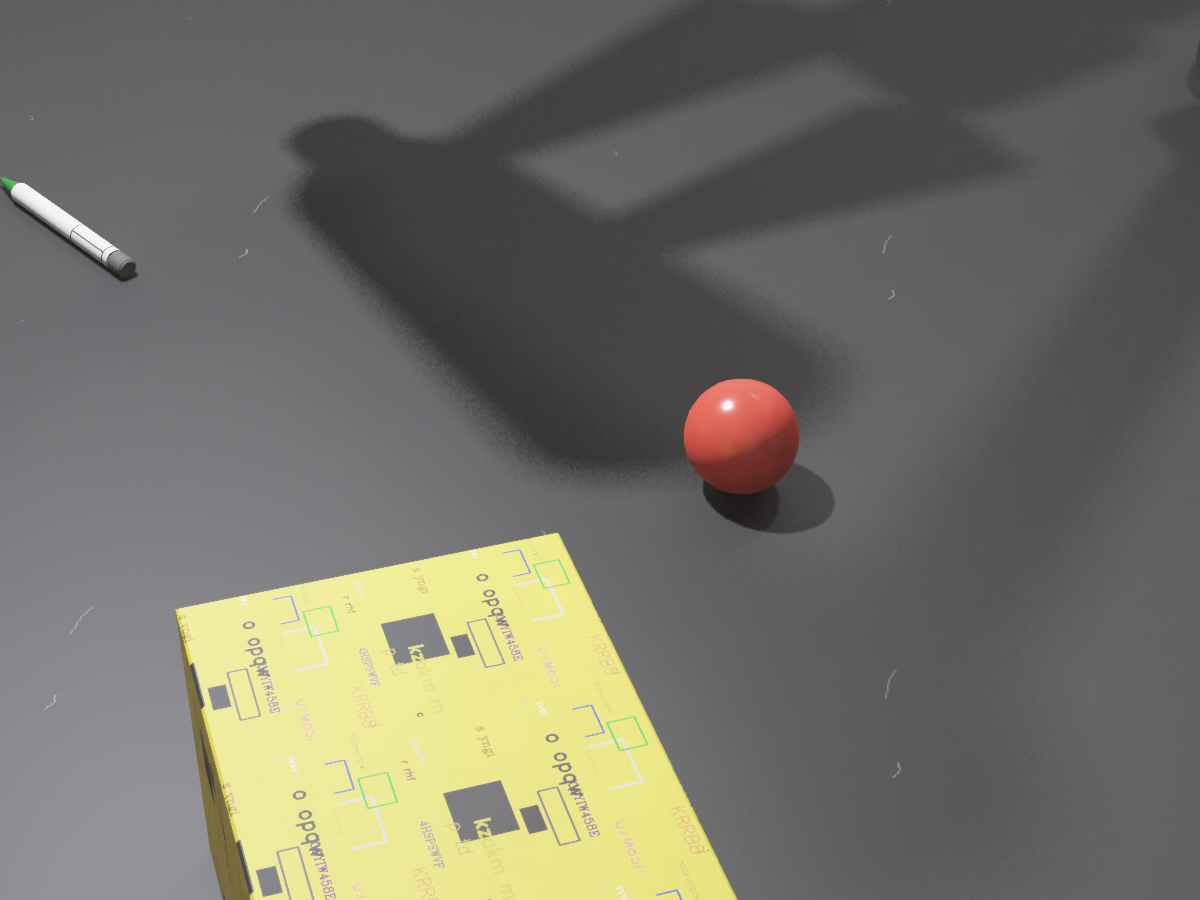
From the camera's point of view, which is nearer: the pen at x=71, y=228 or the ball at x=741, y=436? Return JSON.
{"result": "ball"}

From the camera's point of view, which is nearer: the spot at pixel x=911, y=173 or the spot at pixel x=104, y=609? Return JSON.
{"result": "spot at pixel x=104, y=609"}

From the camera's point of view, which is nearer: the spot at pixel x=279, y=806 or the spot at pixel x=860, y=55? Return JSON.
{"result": "spot at pixel x=279, y=806"}

